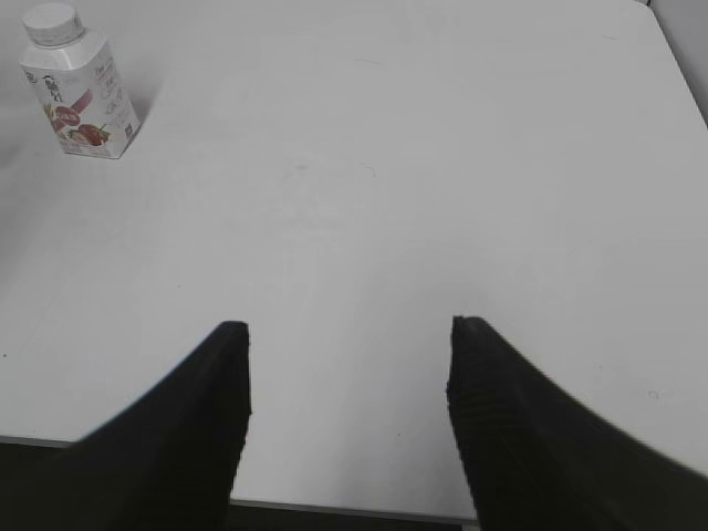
<question>what sideways move puts the gripper in line with the white cap?</question>
<answer>left 20.0 cm</answer>
<question>Relative to my fingertips, how far to the side is the bottle?</question>
<answer>left 19.5 cm</answer>
<question>Quick check: fingertips to the bottle, along the approach axis, how far?</question>
<answer>31.2 cm</answer>
<question>how far forward must the claw go to be level with the white cap</question>
<answer>31.3 cm</answer>
<question>Compute the up-down displacement of the bottle from the gripper's pointing axis in the gripper's frame.</question>
<answer>up 3.0 cm</answer>
